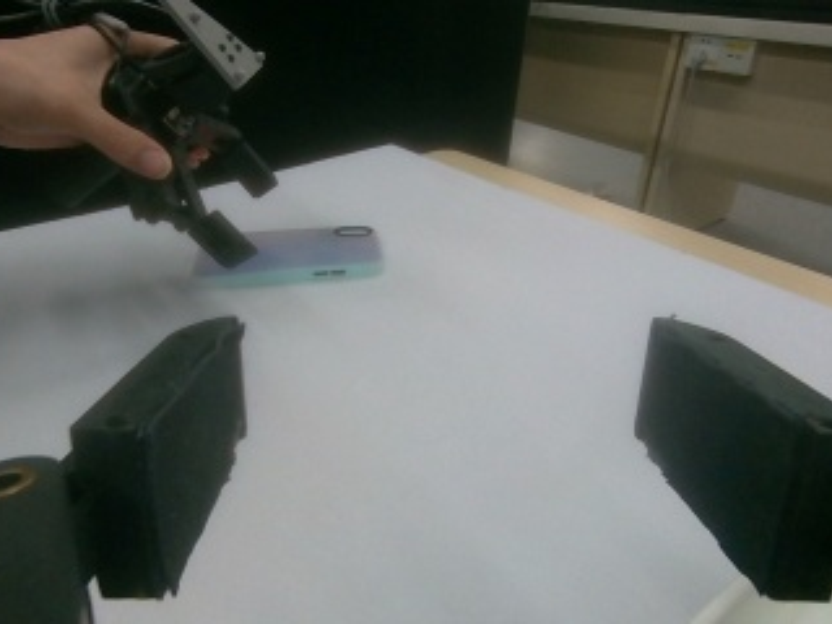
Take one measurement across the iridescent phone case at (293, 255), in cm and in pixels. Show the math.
Physical size ≈ 14.9 cm
Endpoints: (195, 263), (382, 249)
Size in the image = √((382 - 195)² + (263 - 249)²) = 188 px
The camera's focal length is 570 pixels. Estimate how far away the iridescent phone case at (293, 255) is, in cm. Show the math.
Distance = focal length × physical size / size in the image = 570 × 14.9 / 188 = 45.2 cm
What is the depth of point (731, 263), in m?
0.484
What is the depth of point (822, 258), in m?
1.816
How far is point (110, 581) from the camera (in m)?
0.067
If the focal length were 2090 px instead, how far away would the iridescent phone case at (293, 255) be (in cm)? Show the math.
Distance = focal length × physical size / size in the image = 2090 × 14.9 / 188 = 165.6 cm
